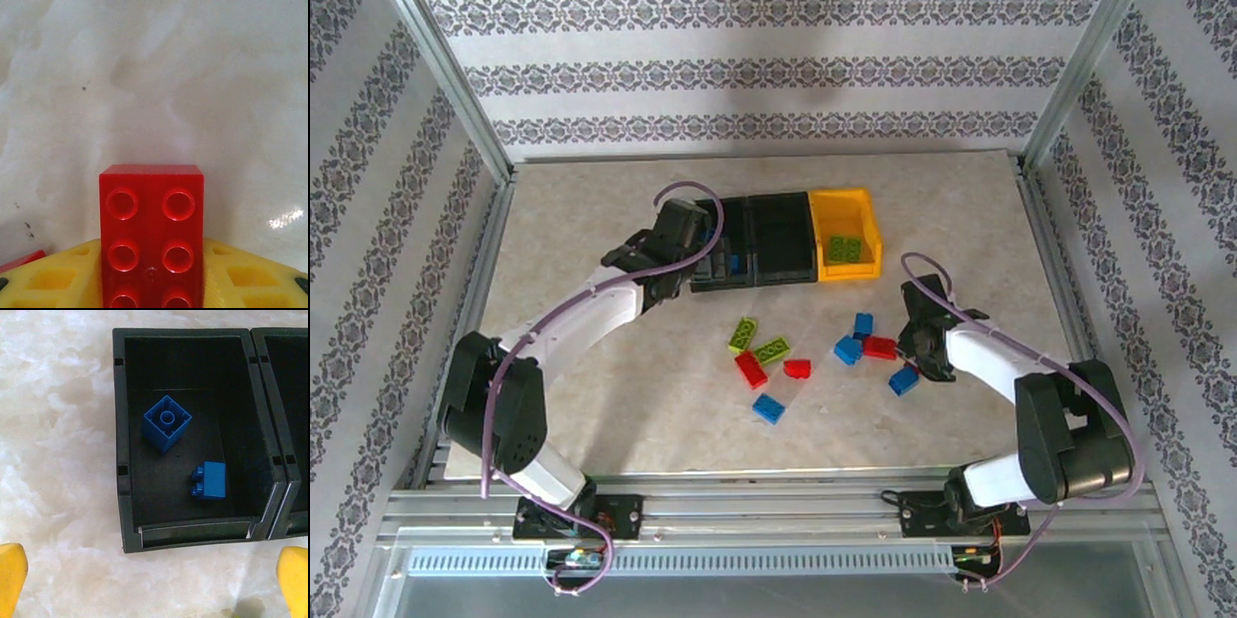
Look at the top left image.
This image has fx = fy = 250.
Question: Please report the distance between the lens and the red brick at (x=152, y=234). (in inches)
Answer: 3.0 in

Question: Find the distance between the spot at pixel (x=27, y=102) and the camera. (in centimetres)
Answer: 9.9 cm

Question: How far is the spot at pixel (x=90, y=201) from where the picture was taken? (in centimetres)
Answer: 10.0 cm

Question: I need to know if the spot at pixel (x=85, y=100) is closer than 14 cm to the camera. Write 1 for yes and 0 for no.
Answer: 1

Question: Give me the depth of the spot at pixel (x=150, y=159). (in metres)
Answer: 0.097 m

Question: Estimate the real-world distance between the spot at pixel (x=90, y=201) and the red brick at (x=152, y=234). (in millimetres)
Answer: 34 mm

